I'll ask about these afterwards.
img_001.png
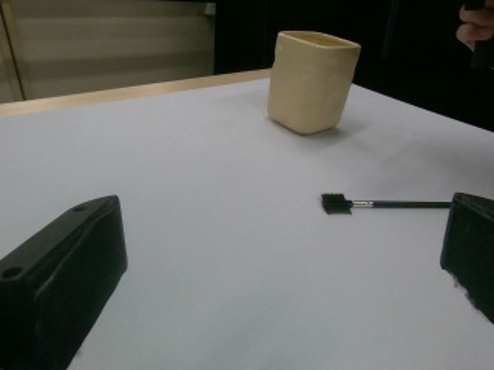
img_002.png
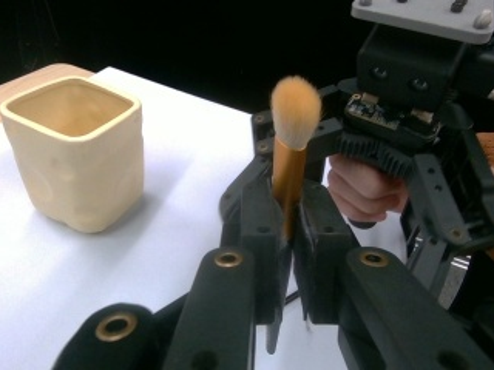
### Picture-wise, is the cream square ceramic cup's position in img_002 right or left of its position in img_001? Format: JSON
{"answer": "left"}

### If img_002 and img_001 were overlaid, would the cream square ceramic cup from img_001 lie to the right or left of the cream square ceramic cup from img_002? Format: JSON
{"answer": "right"}

